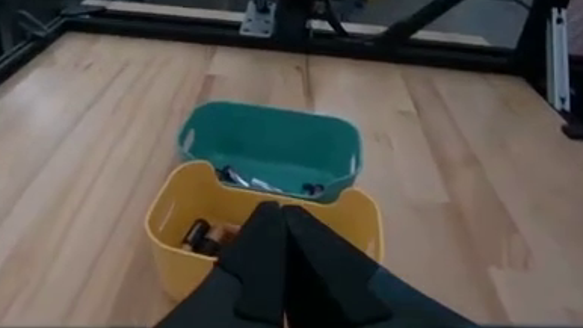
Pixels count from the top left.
Operator: Where along the depth axis is the yellow tray at (x=200, y=200), counting from the camera?
[A] 26.0 cm
[B] 60.3 cm
[C] 39.6 cm
Robot: C
Operator: Where along the depth axis is the surface at (x=345, y=88), counting from the camera?
[A] 47.4 cm
[B] 66.8 cm
Robot: B
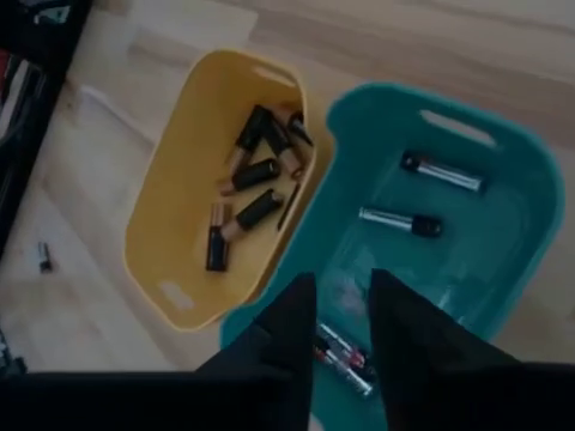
Operator: Where along the depth axis is the teal tray at (x=489, y=240), counting from the camera?
[A] 9.8 cm
[B] 17.8 cm
[C] 3.0 cm
[D] 5.4 cm
Robot: B
Operator: Where along the depth axis is the surface at (x=34, y=280), counting from the camera?
[A] 69.8 cm
[B] 47.9 cm
[C] 147.9 cm
[D] 101.6 cm
Robot: B
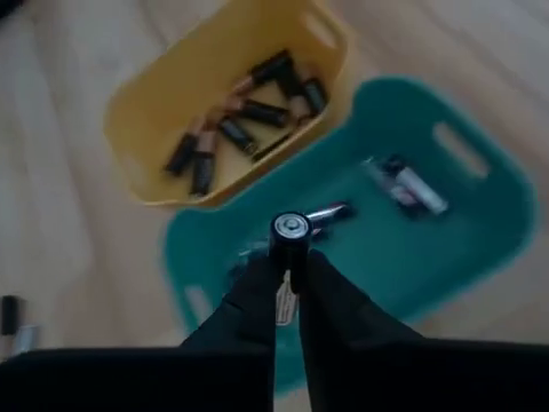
Operator: Where along the depth axis is the surface at (x=492, y=173), counting from the camera?
[A] 7.9 cm
[B] 3.7 cm
[C] 1.8 cm
[D] 16.6 cm
Robot: D
Operator: Where along the depth axis is the teal tray at (x=493, y=229), counting from the camera?
[A] 34.3 cm
[B] 17.7 cm
Robot: B
